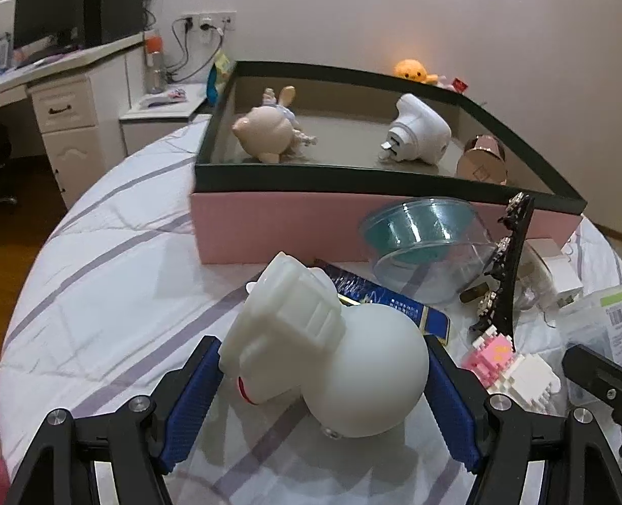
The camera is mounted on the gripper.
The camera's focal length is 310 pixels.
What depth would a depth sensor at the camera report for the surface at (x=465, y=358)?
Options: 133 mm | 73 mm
133 mm
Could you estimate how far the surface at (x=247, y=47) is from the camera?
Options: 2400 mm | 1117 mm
1117 mm
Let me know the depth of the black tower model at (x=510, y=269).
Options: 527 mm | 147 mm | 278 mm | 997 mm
147 mm
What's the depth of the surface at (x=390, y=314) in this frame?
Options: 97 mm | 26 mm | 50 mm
97 mm
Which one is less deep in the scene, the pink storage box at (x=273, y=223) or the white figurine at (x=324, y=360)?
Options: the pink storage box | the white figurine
the white figurine
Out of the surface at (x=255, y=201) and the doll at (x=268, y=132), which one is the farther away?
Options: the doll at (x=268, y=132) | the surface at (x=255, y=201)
the doll at (x=268, y=132)
